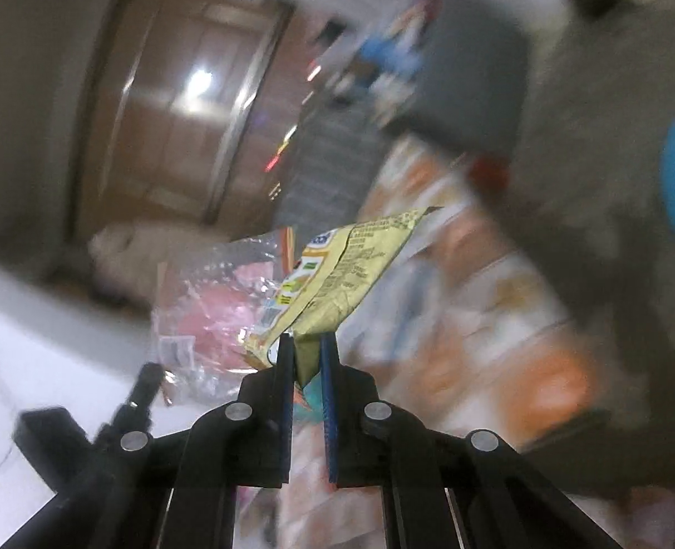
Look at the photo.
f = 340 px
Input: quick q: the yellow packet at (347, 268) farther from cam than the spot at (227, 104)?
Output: No
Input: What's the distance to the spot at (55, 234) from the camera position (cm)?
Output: 226.8 centimetres
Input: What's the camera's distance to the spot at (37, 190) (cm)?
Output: 191.9 centimetres
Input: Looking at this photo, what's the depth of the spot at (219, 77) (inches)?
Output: 82.1 inches
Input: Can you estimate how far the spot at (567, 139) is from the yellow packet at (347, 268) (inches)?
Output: 34.2 inches
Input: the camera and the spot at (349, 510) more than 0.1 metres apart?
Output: Yes
